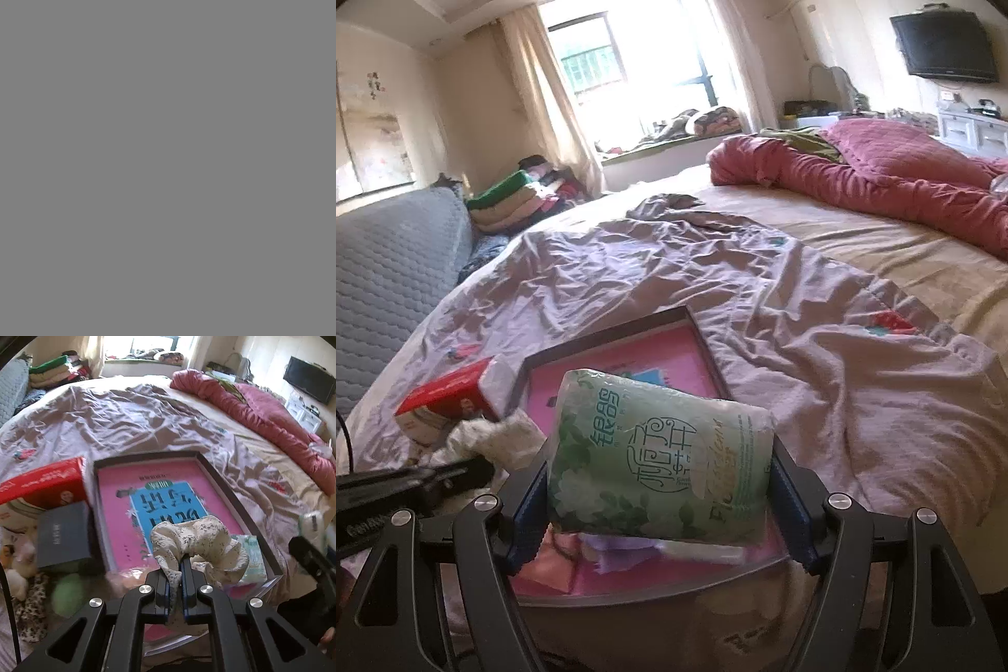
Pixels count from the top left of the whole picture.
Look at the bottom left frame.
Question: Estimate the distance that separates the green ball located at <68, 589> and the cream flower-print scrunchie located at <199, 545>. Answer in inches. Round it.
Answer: ~6 in

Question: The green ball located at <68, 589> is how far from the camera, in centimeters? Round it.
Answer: ~14 cm

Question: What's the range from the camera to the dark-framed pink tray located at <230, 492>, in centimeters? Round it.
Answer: ~27 cm

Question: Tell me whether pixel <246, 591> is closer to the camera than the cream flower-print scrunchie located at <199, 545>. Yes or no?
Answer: no

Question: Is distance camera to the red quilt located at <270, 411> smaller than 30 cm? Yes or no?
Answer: no

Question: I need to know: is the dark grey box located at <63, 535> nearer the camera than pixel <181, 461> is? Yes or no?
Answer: yes

